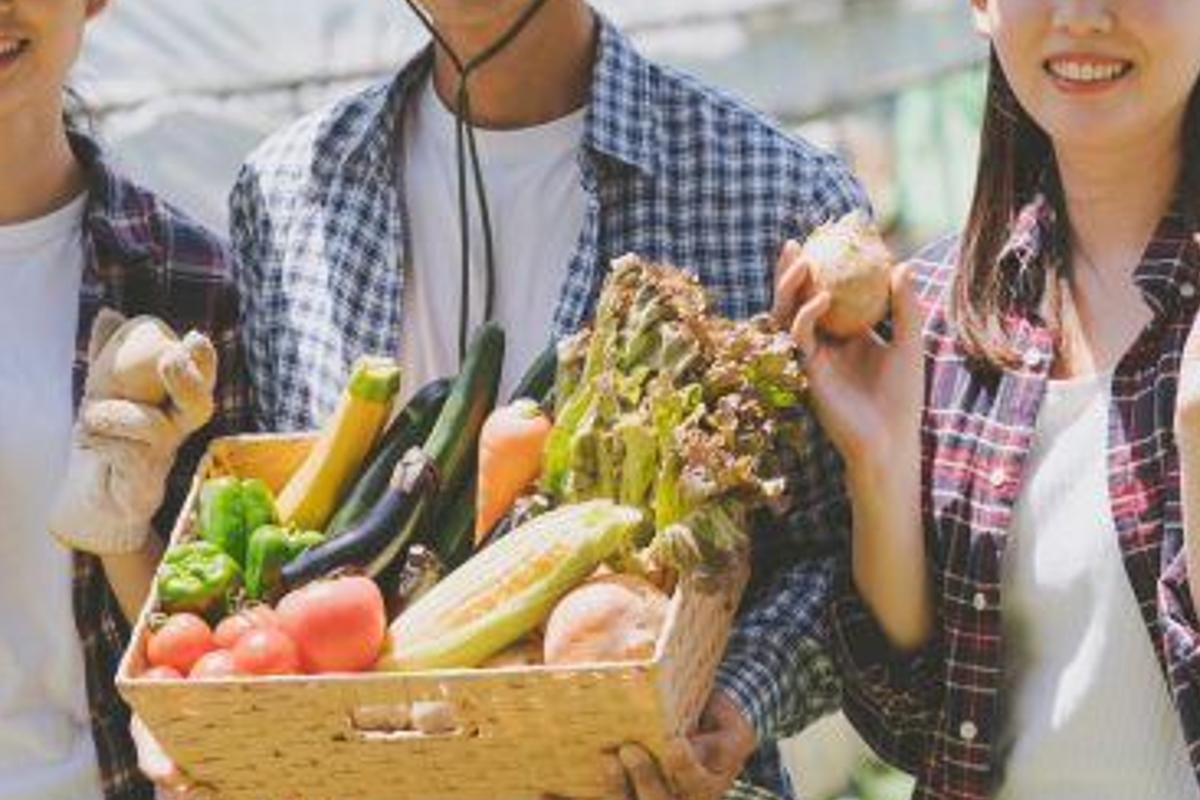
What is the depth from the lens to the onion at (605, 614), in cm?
261.3
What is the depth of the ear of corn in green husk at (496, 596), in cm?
266.6
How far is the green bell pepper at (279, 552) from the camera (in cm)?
276.2
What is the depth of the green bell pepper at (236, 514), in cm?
278.1
